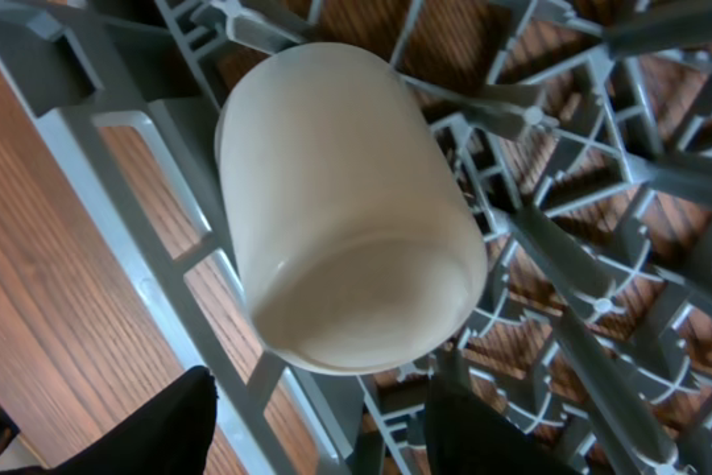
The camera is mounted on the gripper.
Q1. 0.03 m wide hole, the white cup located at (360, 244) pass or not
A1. nope

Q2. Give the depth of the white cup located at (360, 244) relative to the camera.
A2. Approximately 9.5 cm.

